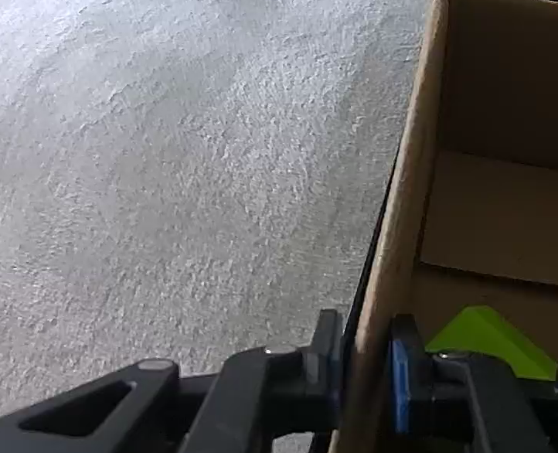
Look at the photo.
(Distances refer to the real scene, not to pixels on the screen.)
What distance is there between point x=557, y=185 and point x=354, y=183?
9.3 cm.
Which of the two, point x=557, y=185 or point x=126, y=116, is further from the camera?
Point x=126, y=116.
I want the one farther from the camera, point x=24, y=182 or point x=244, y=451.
Point x=24, y=182.
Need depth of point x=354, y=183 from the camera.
26.3 cm.
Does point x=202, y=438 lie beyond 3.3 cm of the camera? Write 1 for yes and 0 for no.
1
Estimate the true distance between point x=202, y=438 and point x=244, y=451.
0.7 cm.
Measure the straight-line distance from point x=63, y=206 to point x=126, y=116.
6.4 cm.
